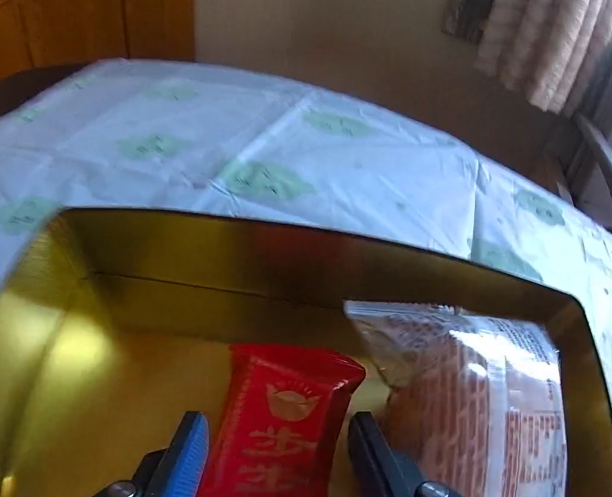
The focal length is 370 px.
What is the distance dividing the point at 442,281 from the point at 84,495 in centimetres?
18.7

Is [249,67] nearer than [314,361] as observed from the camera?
No

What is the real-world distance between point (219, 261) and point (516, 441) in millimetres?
146

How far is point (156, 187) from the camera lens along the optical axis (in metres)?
0.243

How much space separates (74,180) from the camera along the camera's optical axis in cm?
24.9

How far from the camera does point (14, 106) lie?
372 millimetres

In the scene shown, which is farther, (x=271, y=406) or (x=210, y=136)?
(x=210, y=136)

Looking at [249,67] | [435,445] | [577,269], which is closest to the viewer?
[435,445]

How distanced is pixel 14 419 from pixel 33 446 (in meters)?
0.016

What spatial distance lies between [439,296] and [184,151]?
219mm

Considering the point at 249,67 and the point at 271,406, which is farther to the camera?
the point at 249,67

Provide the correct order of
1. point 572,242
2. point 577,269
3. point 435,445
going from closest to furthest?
1. point 435,445
2. point 577,269
3. point 572,242

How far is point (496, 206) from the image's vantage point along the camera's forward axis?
28.8 cm

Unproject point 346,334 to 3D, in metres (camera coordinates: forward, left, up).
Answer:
(0.179, -0.020, -0.042)

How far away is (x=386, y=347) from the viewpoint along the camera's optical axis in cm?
13.1

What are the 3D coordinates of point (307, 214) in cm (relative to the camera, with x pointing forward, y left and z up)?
(23.7, -0.1, 2.2)

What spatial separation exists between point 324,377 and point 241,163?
180 mm

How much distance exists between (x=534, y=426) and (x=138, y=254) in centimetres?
18.8

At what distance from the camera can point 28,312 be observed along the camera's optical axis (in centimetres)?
13.4

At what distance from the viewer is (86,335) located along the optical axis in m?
0.162

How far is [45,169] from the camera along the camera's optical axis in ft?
0.850

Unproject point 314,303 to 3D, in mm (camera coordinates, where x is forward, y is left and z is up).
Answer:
(184, -4, -27)

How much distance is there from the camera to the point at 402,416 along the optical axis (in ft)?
0.370
